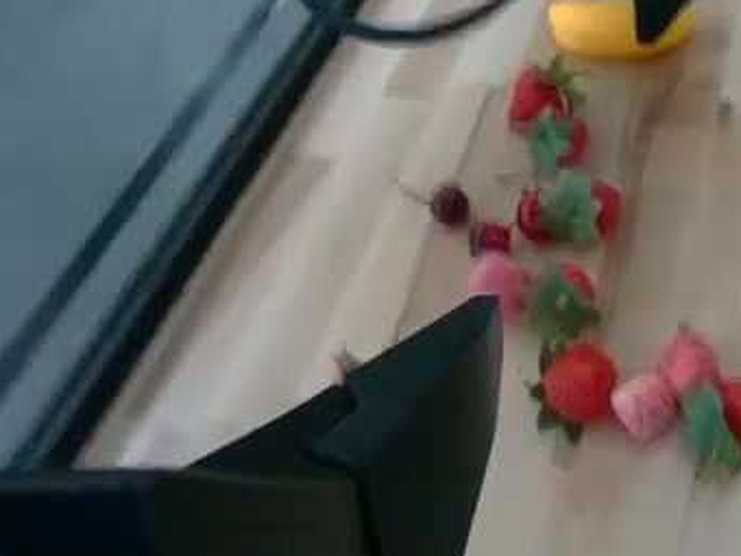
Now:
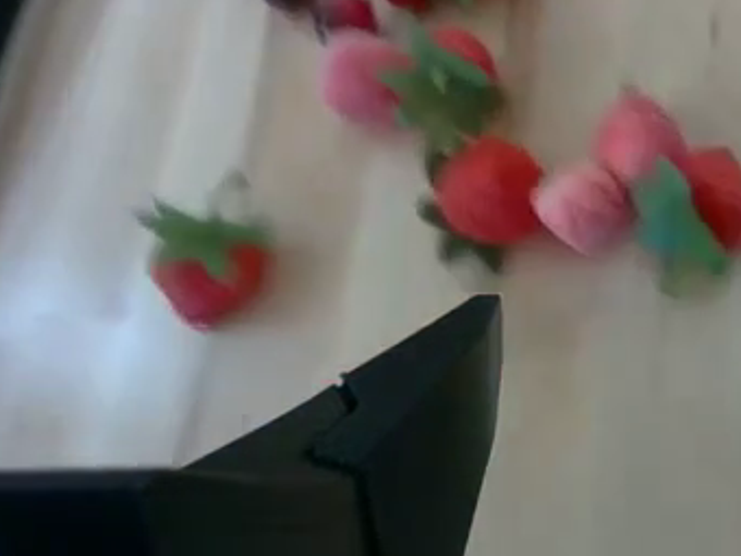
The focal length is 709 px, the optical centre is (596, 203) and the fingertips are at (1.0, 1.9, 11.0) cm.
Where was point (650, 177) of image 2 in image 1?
[695, 392]
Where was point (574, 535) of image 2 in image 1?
out of view
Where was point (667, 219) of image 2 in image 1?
[705, 423]
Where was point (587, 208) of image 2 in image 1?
[648, 405]
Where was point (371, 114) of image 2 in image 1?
[507, 316]
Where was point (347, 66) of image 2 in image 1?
[494, 278]
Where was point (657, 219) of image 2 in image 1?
[697, 422]
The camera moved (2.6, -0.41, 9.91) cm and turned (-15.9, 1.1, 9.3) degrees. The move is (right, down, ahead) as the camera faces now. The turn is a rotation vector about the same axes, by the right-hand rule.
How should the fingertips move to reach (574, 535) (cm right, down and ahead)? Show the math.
Same point in image 1: out of view, so can't triangulate
Depth by eye ≈ 19.6 cm
Right of the camera = (x - centre x) × depth / focal length = (574 - 596) × 19.6 / 709 = -0.6 cm
Down from the camera = (y - centre y) × depth / focal length = (535 - 203) × 19.6 / 709 = 9.2 cm
From the fingertips = (right, down, depth) - fingertips = (-0.6, 9.2, 19.6) - (1.0, 1.9, 11.0) = (-1.6, 7.3, 8.6) cm
Would closing now pinch that exact spot? no
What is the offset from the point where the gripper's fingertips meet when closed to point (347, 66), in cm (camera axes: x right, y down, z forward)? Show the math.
Same point in image 1: (494, 278)
Lens distortion: small
Corrected for the turn = (494, 278) rotated by (15.9, -1.1, -9.3) degrees = (477, 97)
Shift in x = 477 - 347 = 130 px
Pixels from centre = 477 - 596 = -119 px
Depth = (focal length × move right - pixels from centre × move ahead) / shift = (709 × 2.6 - (-119) × 9.91) / 130 = (1843.4 - (-1179.29)) / 130 = 3022.69 / 130 = 23.3 cm
Right of the camera = (x - centre x) × depth / focal length = (347 - 596) × 23.3 / 709 = -8.2 cm
Down from the camera = (y - centre y) × depth / focal length = (66 - 203) × 23.3 / 709 = -4.5 cm
From the fingertips = (right, down, depth) - fingertips = (-8.2, -4.5, 23.3) - (1.0, 1.9, 11.0) = (-9.2, -6.4, 12.3) cm
Would closing now pinch that exact spot? no
